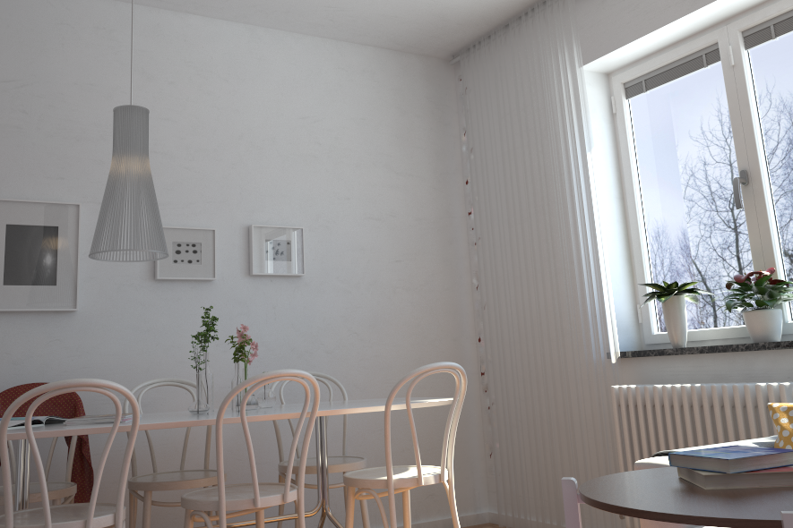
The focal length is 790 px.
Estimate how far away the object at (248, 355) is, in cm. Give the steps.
Opposite edges: (245, 324), (245, 380)
Physical size ≈ 22.8 cm
Size in pixels = 380 − 324 = 56 px
Depth = focal length × physical size ÷ size in pixels = 790 × 22.8 ÷ 56 = 321.6 cm
